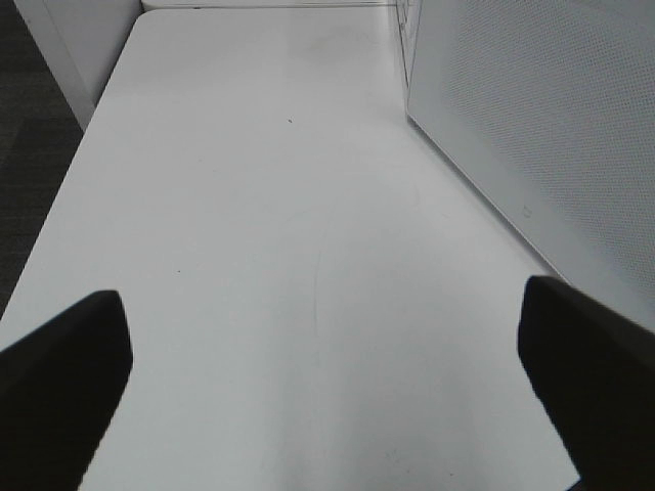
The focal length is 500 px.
How much should the hand move up or down, in its own frame, to line up with the microwave at x=542, y=114 in mm? No need to be exact. Return JSON. Positive means down.
Answer: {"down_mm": -17}
how far sideways is the microwave at x=542, y=114 from the tool tip
Measure in mm. No need to be exact. Return JSON. Count right as positive.
Answer: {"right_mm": 157}
